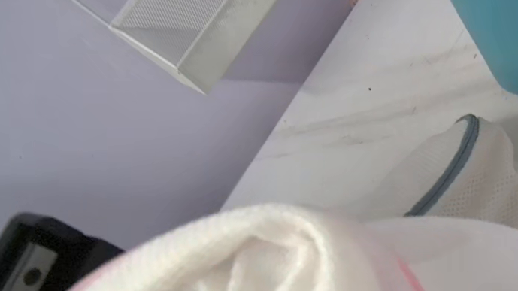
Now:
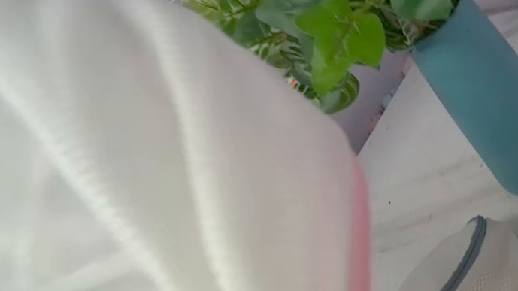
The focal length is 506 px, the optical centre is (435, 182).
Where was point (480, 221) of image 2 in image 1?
[472, 120]
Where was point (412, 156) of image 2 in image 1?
[398, 38]
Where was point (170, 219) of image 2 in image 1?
moved
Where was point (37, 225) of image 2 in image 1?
moved
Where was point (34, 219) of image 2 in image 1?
moved
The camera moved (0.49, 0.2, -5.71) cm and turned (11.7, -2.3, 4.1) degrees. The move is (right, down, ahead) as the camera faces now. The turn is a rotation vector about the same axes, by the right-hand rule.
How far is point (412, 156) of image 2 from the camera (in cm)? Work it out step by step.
Match in image 1: (398, 38)
Lens distortion: small, but non-square pixels can throw off triangulation
Depth by eye ~ 76.9 cm
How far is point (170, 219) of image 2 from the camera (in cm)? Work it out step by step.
Match in image 1: it moved, so can't triangulate
Depth by eye ~ 8.8 cm
